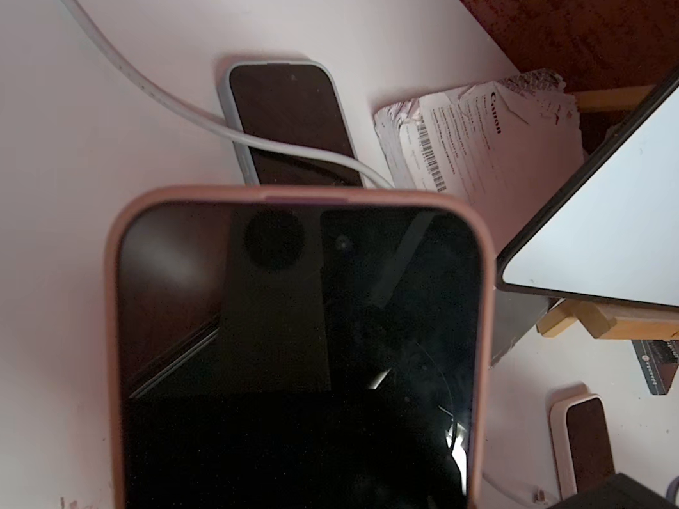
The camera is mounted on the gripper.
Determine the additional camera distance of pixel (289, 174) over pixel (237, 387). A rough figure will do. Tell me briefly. About 162 millimeters.
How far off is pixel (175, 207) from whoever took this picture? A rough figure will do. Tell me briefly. Estimated at 73 millimeters.
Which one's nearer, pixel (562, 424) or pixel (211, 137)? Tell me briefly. Pixel (211, 137) is the nearer one.
